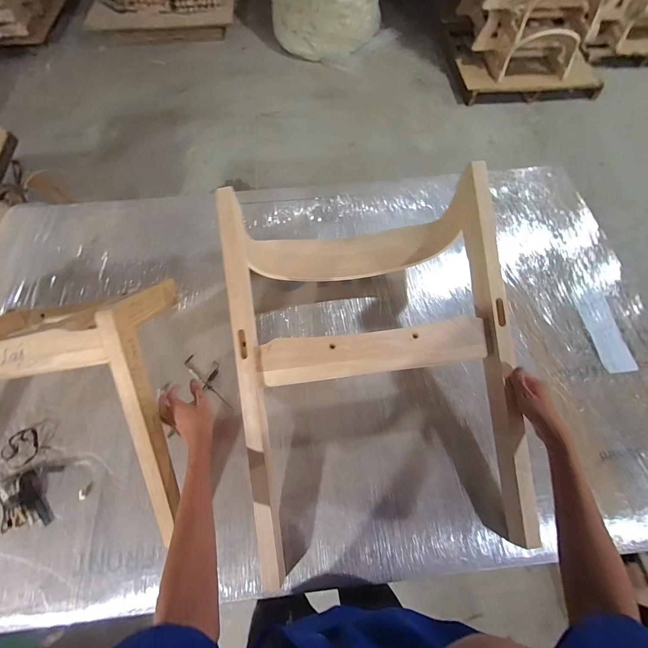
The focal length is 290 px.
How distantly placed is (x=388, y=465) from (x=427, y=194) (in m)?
0.80

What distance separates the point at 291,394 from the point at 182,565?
0.35 metres

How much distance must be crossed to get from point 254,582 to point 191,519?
24.2cm

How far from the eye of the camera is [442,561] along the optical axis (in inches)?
22.24

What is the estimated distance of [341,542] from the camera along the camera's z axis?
573mm

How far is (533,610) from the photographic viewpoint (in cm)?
107.4

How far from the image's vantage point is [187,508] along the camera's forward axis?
438mm

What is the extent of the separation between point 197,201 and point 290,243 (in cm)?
35.4

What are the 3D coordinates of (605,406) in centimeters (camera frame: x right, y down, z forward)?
(63.7, 18.8, 66.2)

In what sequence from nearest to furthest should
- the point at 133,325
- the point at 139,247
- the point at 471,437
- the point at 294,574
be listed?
1. the point at 133,325
2. the point at 294,574
3. the point at 471,437
4. the point at 139,247

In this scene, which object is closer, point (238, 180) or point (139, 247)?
point (139, 247)

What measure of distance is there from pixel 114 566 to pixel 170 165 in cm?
231.4

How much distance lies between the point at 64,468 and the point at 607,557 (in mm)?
968

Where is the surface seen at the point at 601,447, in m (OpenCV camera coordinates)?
(0.600, 0.266, 0.631)

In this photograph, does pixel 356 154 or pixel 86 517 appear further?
pixel 356 154

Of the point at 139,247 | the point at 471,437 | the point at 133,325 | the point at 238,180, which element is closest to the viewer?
the point at 133,325

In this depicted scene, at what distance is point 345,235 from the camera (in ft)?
2.81

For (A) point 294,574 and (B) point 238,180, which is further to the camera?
(B) point 238,180

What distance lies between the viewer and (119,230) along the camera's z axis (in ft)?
2.86

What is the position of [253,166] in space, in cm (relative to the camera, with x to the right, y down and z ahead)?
(-51.1, -115.2, 213.4)

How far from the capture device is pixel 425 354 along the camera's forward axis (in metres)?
0.56

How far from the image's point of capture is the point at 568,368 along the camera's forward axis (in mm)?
696

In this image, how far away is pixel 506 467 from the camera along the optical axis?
1.865ft
